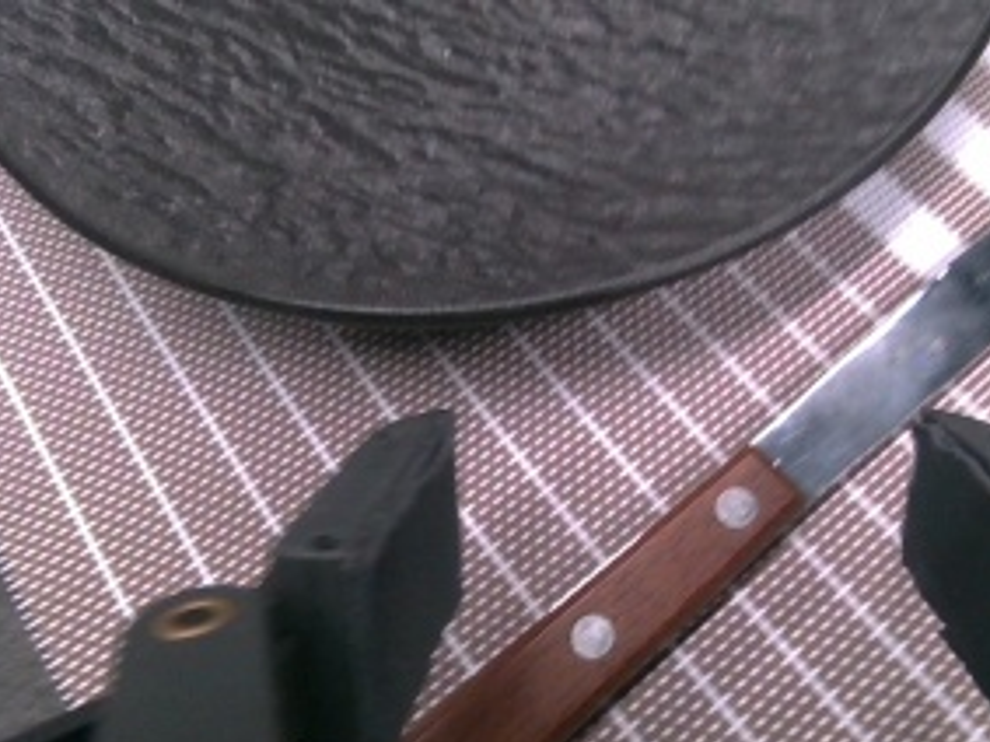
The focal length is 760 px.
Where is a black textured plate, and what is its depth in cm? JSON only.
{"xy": [439, 162], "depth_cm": 13.2}
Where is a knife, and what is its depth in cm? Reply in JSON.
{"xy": [498, 726], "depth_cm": 11.1}
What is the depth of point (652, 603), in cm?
11.6
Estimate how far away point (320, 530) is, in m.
0.071
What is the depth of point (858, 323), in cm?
13.4
